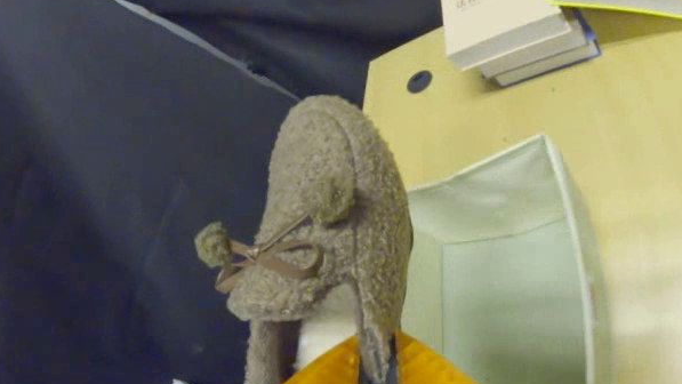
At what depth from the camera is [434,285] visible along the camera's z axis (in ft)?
1.46

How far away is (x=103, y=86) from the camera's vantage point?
710mm

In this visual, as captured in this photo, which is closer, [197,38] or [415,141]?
[415,141]

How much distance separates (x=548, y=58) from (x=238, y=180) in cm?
74.9

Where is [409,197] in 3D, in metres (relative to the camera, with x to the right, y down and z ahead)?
(0.067, 0.006, 0.361)

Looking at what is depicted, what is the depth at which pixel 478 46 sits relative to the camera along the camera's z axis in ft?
1.41

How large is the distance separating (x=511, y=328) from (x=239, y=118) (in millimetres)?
820

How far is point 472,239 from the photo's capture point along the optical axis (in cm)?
44.3

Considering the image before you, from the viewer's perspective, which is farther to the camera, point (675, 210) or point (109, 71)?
point (109, 71)

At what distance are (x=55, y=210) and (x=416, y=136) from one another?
77.6cm

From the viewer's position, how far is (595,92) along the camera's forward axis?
0.39 metres

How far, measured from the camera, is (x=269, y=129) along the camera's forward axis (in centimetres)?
97.5

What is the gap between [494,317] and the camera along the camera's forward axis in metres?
0.39

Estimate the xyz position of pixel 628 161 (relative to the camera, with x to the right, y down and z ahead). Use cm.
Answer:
(32.4, -4.1, 33.3)

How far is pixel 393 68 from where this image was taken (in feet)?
2.60

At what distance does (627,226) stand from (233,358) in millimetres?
933

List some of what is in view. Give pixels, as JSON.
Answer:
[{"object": "open storage box", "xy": [579, 249]}, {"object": "fuzzy shoe", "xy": [317, 226]}]

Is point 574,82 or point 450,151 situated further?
point 450,151
